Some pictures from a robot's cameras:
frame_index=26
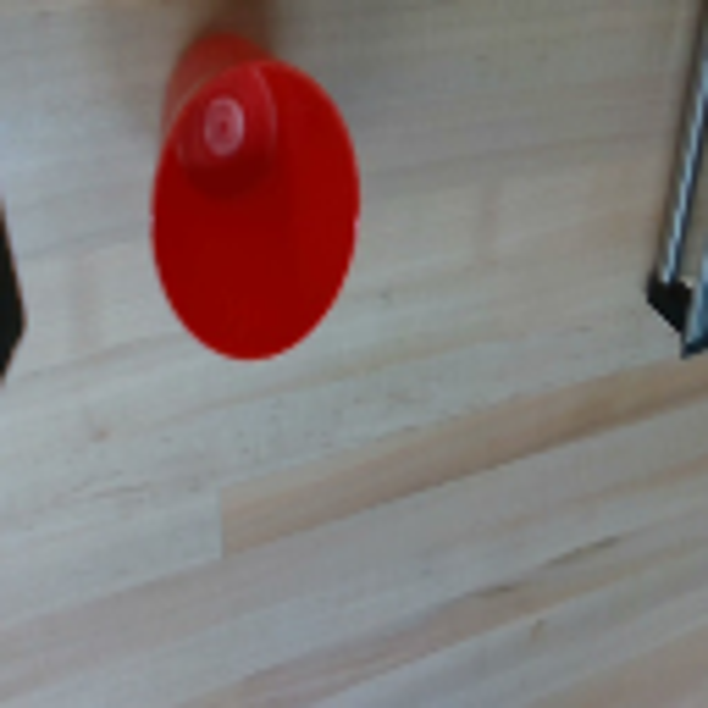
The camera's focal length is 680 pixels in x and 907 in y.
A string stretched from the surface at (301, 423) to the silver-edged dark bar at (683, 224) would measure 25.5 centimetres.
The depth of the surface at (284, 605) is 41.5 centimetres.
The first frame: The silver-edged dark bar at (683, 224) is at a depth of 42.9 centimetres.
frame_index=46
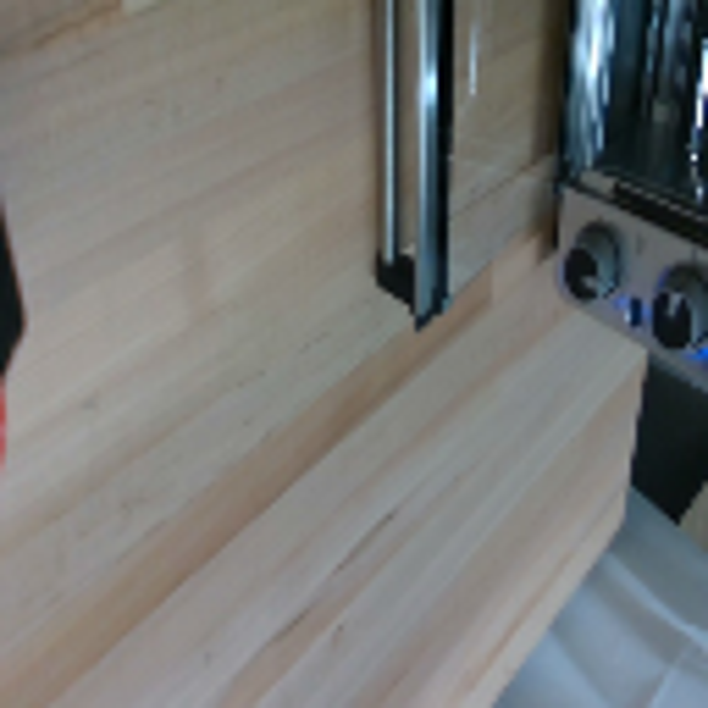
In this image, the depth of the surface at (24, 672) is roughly 32.9 centimetres.
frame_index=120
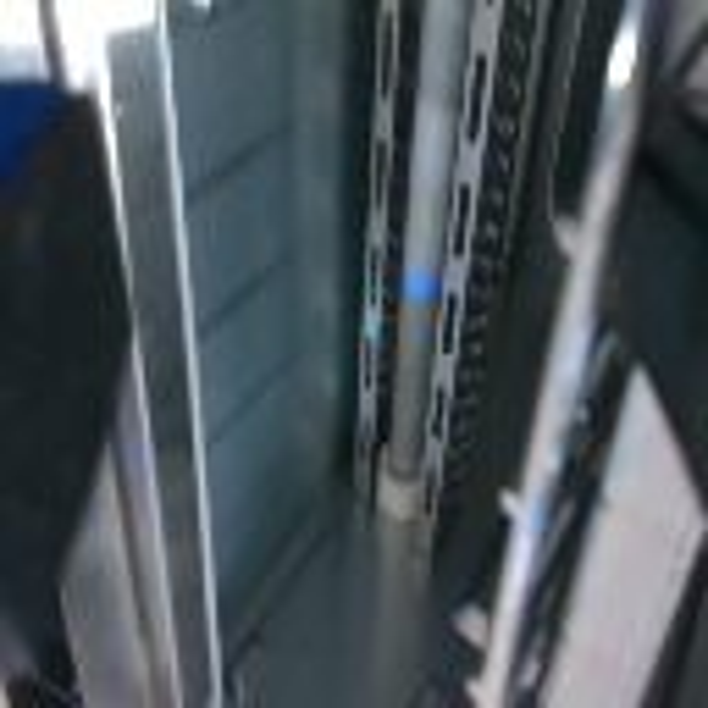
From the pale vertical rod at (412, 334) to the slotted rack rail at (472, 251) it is 2.7 centimetres.
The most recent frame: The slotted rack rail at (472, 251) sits 17.0 centimetres from the camera.
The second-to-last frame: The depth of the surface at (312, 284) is 39.8 centimetres.
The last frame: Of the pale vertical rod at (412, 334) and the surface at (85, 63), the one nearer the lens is the surface at (85, 63).
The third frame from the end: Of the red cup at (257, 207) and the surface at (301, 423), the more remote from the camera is the surface at (301, 423).
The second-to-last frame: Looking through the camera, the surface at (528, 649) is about 76.2 centimetres away.
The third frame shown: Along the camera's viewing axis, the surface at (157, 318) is 11.4 centimetres out.
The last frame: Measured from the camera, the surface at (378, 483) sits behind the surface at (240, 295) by 6.8 centimetres.
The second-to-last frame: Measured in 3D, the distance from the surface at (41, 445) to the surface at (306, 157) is 17.2 centimetres.
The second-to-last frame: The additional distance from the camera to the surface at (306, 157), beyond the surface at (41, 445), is 6.5 centimetres.
